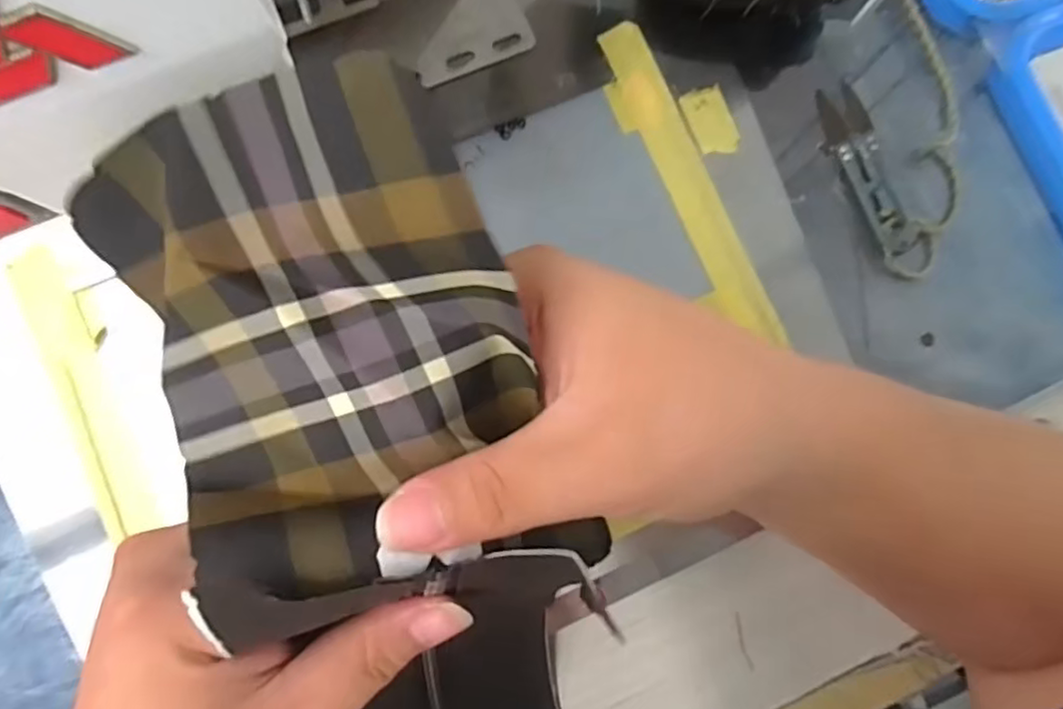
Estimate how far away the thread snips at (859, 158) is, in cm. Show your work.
Edges: (827, 91), (892, 256)
Real size ~ 10.0 cm
Apparent size = sqrt((892 - 827)**2 + (256 - 91)**2) = 177 px
Focal length ~ 640 px
Depth = focal length * real size / apparent size = 640 * 10.0 / 177 = 36.2 cm
